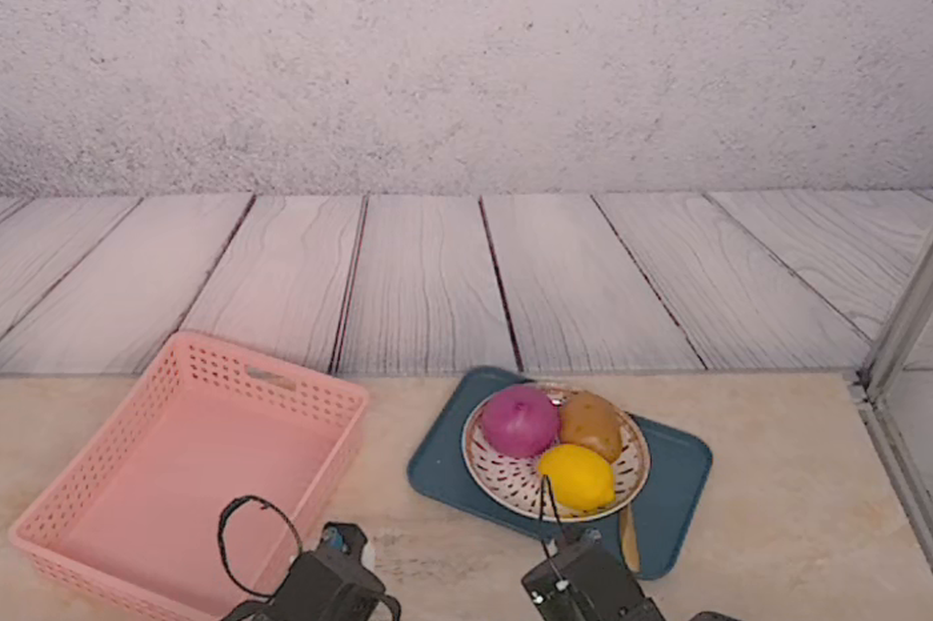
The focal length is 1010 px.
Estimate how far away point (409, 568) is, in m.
1.064
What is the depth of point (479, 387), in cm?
122.7
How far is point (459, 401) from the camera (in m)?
1.205
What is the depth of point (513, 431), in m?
1.108
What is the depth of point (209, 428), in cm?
119.0
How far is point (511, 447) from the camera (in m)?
1.117
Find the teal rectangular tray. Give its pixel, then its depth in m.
(440, 467), 1.143 m
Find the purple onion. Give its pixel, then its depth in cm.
(516, 421), 110.9 cm
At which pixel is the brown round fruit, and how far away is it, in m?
(583, 416), 1.125 m
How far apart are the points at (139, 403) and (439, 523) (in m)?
0.361
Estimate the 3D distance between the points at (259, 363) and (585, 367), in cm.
41.7
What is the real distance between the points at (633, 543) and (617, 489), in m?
0.062
